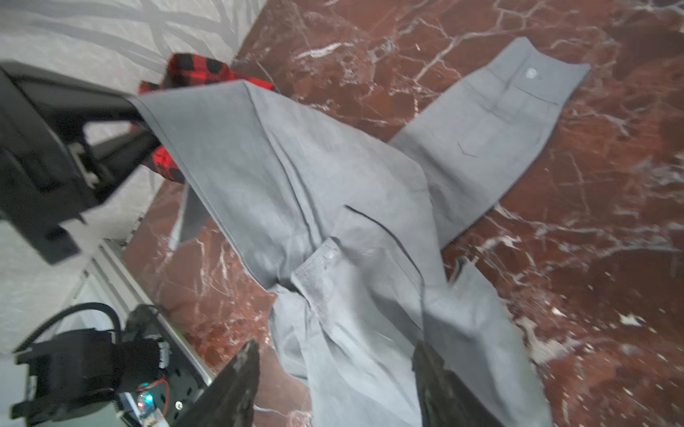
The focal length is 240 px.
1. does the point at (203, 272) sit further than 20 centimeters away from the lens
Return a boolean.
True
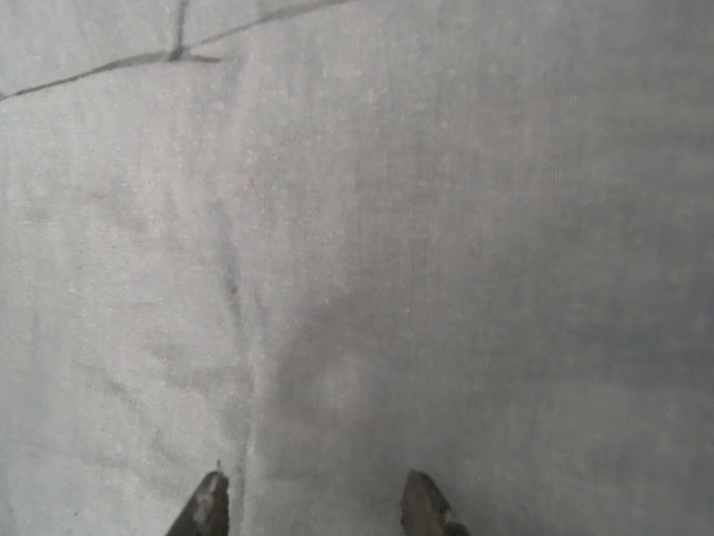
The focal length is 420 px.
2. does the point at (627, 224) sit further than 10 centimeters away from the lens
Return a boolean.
False
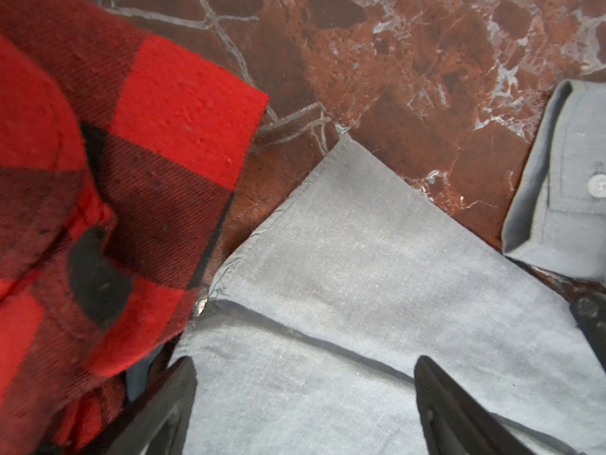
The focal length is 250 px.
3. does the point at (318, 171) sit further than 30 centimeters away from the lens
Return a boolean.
False
